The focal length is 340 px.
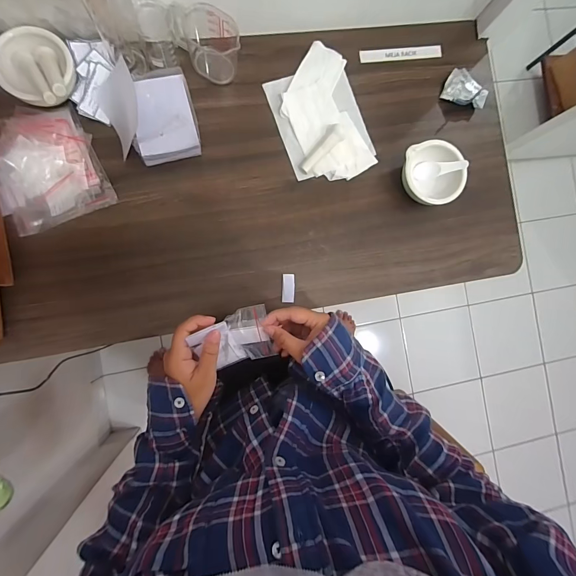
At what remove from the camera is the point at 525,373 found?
4.929ft

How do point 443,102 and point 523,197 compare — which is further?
point 523,197

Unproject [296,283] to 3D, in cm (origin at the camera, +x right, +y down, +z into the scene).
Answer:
(1.3, -0.7, 53.5)

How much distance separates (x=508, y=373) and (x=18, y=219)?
5.975 ft

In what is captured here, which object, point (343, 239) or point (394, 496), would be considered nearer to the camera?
point (394, 496)

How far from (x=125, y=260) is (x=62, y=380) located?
1.897 ft

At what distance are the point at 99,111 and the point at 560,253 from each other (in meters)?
1.865

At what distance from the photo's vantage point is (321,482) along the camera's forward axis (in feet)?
0.951

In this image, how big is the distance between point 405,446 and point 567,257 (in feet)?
5.531

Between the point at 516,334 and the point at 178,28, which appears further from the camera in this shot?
the point at 516,334

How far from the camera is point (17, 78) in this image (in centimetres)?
46.9

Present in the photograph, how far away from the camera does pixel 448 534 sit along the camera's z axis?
23.8cm

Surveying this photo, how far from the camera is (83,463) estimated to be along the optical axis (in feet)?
3.304

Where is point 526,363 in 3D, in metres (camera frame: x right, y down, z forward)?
(1.058, 0.336, 1.491)

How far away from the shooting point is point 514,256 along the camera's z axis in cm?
57.4

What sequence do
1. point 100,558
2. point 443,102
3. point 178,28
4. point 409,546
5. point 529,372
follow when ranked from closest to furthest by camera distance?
point 409,546, point 100,558, point 178,28, point 443,102, point 529,372

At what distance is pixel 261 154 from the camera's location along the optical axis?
0.539 m

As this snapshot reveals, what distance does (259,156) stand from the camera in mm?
539

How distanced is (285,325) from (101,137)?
1.290 ft

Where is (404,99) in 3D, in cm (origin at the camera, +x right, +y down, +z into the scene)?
(20.0, -32.3, 57.6)

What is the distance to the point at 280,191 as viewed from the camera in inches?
21.14

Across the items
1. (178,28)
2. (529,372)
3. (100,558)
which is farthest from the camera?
(529,372)

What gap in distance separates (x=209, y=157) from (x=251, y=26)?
222 mm
